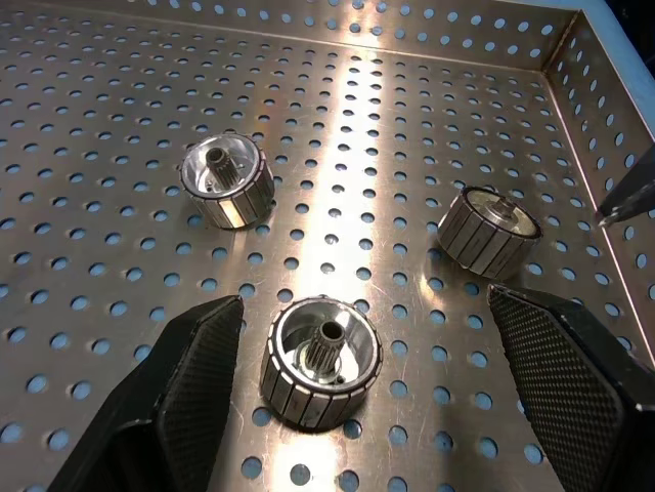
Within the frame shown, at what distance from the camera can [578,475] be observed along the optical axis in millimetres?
70

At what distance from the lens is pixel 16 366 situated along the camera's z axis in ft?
0.444

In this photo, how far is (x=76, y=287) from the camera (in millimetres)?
154

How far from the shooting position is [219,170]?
16.1cm

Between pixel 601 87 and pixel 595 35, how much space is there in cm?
3.6

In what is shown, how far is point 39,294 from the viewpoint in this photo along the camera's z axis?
0.151 m

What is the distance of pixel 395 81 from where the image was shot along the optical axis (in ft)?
0.812

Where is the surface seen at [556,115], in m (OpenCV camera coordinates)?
(0.141, -0.084, 0.244)

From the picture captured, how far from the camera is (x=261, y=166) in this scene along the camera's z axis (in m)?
0.165

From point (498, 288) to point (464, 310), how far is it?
0.189 ft

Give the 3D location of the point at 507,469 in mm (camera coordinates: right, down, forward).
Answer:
(57, 70, 127)

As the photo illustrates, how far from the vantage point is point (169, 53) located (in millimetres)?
246

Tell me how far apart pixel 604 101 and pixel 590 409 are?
0.651ft

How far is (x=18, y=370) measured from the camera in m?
0.134

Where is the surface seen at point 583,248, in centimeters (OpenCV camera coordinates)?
(11.8, -0.1, 18.3)

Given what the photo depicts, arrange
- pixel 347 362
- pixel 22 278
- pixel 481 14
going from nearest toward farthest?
1. pixel 347 362
2. pixel 22 278
3. pixel 481 14

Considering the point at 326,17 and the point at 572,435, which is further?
the point at 326,17

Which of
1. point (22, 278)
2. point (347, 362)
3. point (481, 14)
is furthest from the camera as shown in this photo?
point (481, 14)

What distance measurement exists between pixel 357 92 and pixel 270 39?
7.6 centimetres

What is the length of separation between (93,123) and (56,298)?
4.10 inches

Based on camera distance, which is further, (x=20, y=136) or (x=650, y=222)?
(x=20, y=136)

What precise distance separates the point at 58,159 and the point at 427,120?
19.2cm

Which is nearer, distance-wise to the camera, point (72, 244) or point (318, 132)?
point (72, 244)
